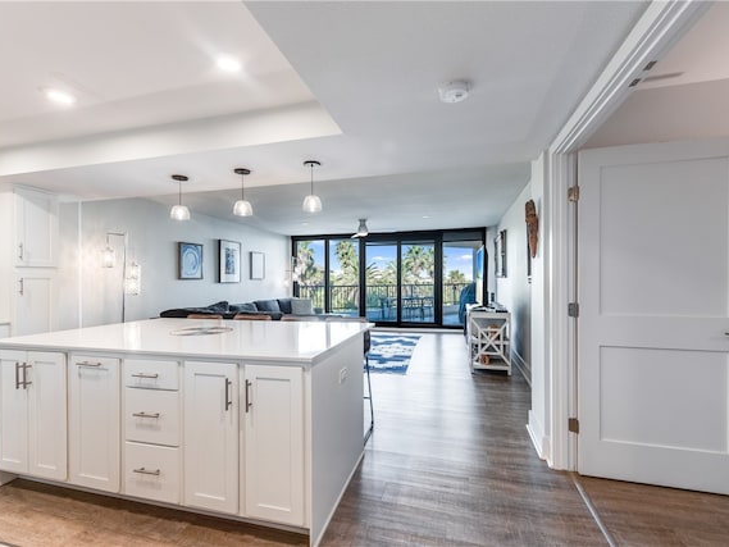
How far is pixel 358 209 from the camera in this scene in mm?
5975

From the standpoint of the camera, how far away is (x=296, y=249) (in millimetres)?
9677

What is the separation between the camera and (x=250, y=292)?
24.6ft

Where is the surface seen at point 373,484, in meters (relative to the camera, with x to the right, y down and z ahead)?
(0.05, 1.32, 2.18)

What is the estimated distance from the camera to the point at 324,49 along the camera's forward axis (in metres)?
1.45

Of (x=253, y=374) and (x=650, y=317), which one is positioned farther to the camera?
(x=650, y=317)

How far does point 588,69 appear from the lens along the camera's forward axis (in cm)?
162

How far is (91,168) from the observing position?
288 centimetres

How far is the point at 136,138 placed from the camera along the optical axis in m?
2.67

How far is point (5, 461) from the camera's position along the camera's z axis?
2.15 meters

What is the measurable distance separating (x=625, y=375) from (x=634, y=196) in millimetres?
1122

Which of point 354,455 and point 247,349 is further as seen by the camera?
point 354,455

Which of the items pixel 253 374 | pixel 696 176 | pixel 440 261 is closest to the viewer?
pixel 253 374

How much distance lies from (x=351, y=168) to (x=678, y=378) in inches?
104

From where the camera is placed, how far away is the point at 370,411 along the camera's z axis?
329 cm

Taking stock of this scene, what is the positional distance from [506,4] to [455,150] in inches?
53.7

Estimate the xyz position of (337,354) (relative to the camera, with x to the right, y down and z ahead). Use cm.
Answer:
(-16, 47, 203)

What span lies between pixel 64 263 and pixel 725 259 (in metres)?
5.71

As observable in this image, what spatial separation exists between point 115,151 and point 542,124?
309 cm

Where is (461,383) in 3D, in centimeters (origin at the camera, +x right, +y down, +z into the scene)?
(117, 132, 422)

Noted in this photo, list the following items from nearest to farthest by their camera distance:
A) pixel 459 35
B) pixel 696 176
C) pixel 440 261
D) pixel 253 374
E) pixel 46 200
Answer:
pixel 459 35, pixel 253 374, pixel 696 176, pixel 46 200, pixel 440 261

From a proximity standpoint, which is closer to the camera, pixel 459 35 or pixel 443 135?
pixel 459 35

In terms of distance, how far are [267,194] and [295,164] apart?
6.98 ft
